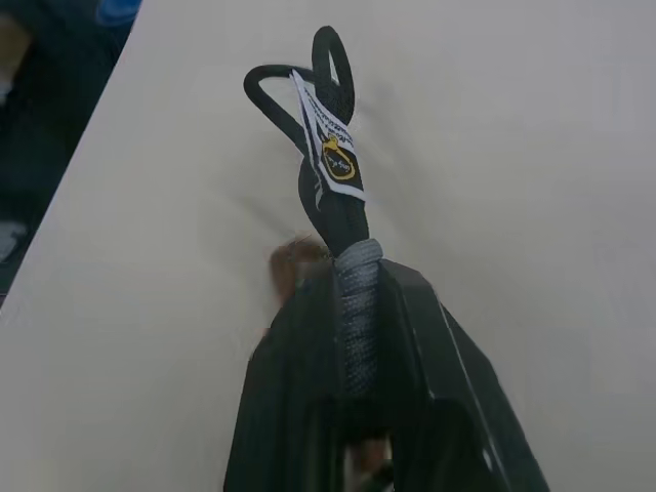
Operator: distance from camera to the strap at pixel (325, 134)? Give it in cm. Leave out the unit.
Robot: 11.6
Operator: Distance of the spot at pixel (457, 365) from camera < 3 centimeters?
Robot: no
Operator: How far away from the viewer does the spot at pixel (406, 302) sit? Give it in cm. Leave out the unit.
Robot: 7.2
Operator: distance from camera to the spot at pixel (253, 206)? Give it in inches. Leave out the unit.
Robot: 7.1
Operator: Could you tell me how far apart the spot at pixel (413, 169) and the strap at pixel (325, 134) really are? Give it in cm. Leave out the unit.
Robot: 5.7
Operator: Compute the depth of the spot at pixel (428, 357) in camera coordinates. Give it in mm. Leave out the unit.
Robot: 63
